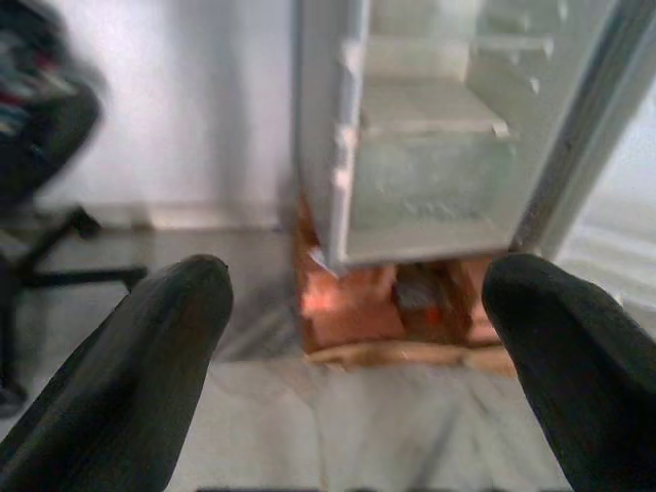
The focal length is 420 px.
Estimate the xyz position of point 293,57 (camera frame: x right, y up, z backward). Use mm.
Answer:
(-87, 445, -987)

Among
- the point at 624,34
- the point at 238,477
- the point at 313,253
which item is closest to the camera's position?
the point at 624,34

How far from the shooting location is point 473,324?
0.91 m

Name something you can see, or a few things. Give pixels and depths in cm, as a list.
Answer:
- fridge (431, 154): 86.1 cm

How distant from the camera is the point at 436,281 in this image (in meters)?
1.05

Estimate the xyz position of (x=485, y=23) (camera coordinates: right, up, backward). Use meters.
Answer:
(0.331, 0.475, -0.883)

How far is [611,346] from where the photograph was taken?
63 mm

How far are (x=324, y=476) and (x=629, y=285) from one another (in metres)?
0.66

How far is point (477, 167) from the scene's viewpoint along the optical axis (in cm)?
90.5

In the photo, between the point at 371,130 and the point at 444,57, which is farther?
the point at 444,57

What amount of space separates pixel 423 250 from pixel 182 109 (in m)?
0.68

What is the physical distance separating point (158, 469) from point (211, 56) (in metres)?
1.04

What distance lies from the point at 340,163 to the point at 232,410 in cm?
54.4

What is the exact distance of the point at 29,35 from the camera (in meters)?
0.81

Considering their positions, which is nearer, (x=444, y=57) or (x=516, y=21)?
(x=516, y=21)

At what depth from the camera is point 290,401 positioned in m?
0.87

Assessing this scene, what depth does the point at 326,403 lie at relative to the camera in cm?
87.3

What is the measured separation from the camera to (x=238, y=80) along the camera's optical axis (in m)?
1.00
